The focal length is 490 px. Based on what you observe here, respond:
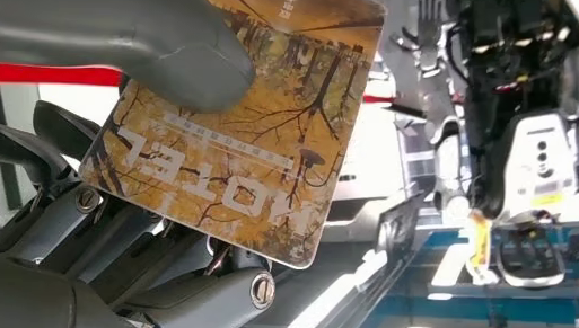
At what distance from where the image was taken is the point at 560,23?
199.1cm

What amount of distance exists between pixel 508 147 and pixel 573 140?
0.309 meters

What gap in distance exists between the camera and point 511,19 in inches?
75.26

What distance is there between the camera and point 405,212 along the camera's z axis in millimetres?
5280

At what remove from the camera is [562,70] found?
1.940 metres

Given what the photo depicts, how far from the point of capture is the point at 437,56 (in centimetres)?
187.9

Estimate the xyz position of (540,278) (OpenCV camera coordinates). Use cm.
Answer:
(91.9, 43.0, 190.4)

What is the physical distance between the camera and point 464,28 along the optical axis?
6.368 ft

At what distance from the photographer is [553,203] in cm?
184.7

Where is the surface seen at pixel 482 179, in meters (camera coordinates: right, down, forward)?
(0.716, 0.062, 1.926)

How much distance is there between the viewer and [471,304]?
4.348 m

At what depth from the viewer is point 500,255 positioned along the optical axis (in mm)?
1990

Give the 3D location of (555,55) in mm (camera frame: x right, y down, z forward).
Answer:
(946, -387, 1886)
